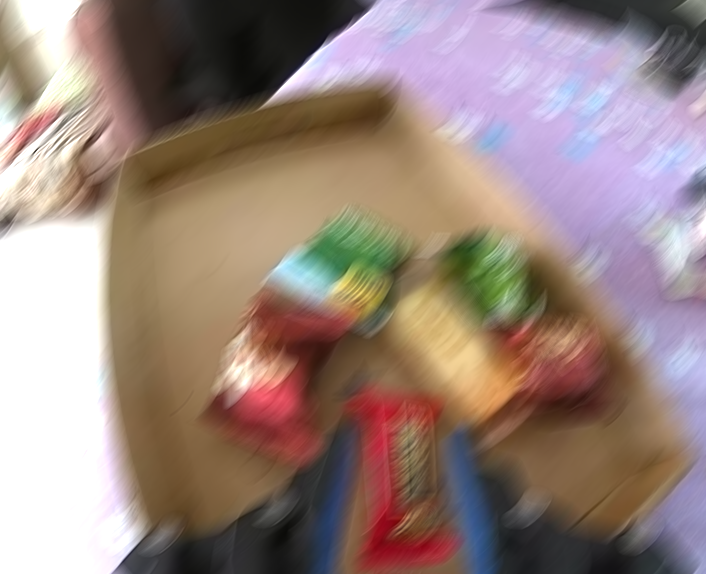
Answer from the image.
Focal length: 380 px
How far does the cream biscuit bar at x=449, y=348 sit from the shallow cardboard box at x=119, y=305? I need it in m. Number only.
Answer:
0.156
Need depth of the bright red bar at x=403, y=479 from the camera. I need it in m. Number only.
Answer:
0.120
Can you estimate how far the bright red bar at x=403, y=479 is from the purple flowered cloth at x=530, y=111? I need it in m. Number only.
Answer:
0.325
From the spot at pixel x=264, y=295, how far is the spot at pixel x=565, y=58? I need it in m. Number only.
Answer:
0.497
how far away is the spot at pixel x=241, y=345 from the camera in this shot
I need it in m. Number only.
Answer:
0.136
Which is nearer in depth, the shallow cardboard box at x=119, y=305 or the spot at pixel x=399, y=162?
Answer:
shallow cardboard box at x=119, y=305
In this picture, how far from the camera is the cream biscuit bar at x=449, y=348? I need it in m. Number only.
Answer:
0.157
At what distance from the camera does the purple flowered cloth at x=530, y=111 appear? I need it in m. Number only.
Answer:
0.299
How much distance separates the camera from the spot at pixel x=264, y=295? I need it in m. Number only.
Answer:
0.161
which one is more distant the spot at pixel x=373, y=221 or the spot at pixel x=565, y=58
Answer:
spot at pixel x=565, y=58
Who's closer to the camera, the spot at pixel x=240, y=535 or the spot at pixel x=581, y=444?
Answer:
spot at pixel x=240, y=535
